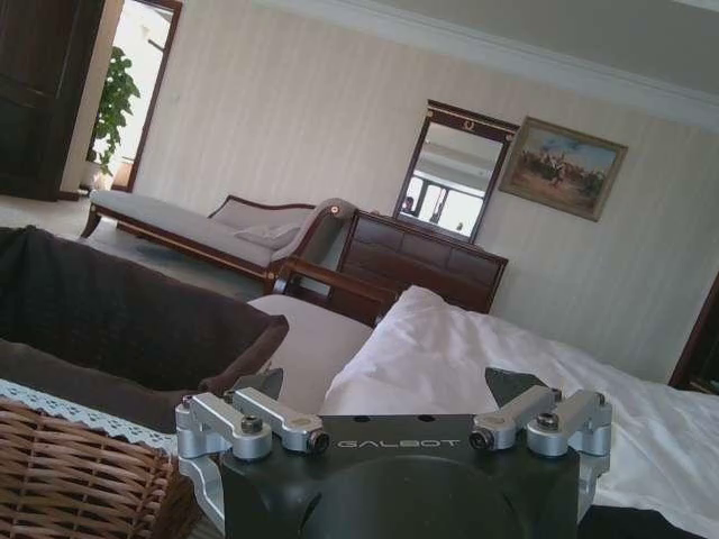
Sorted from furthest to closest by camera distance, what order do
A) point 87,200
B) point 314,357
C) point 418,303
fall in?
1. point 87,200
2. point 418,303
3. point 314,357

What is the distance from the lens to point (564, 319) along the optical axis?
11.503 ft

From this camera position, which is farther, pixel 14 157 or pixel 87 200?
pixel 87 200

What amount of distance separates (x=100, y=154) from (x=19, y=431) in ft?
18.009

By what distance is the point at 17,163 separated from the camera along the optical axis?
3691 mm

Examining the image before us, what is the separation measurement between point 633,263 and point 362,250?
2.101m

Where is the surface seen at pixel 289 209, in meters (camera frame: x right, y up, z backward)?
(-0.589, 0.540, -3.621)

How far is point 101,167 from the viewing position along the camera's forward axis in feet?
16.289

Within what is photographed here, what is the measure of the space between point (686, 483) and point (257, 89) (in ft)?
12.611

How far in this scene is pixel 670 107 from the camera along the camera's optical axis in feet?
10.743

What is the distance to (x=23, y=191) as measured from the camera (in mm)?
3786

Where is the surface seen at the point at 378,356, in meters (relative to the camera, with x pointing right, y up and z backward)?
(0.026, -0.126, -0.690)

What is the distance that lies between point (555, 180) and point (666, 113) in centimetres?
91.5

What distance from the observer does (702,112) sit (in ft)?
10.648

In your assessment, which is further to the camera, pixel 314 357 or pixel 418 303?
pixel 418 303

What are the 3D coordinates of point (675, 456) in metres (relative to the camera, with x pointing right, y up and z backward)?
(0.537, -0.310, -0.751)

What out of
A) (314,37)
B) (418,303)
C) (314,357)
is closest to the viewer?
(314,357)

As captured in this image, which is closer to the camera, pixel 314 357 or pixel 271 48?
pixel 314 357

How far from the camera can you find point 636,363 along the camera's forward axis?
135.62 inches

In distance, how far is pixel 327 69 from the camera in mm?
3625

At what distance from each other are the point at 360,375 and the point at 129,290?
0.346 metres

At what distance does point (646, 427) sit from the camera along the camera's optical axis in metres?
0.872

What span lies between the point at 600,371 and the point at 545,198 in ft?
7.870
